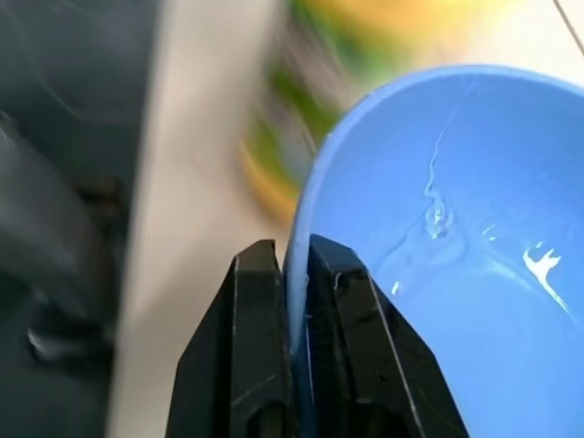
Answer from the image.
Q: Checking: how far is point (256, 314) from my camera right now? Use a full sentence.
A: The z-distance from the camera to point (256, 314) is 6.8 cm.
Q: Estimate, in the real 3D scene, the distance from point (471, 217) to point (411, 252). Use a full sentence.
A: Point (471, 217) and point (411, 252) sit about 2.3 cm from each other.
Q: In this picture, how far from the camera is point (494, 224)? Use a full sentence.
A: From where the picture was taken, point (494, 224) is about 15.3 cm away.
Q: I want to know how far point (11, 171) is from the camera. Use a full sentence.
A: The depth of point (11, 171) is 36.8 cm.
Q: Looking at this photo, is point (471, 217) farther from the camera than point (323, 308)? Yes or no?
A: yes
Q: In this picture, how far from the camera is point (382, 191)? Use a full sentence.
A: The distance from the camera to point (382, 191) is 13.3 cm.
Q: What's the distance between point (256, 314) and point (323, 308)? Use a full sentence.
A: Point (256, 314) and point (323, 308) sit about 1.2 cm from each other.
